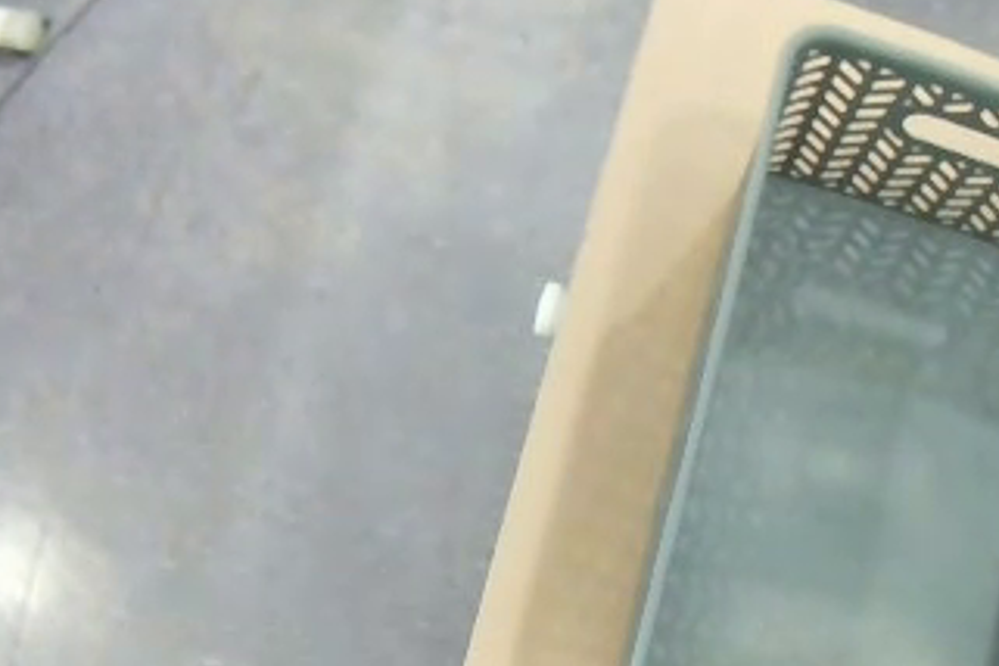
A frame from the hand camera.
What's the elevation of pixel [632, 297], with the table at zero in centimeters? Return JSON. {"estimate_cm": 0.0}
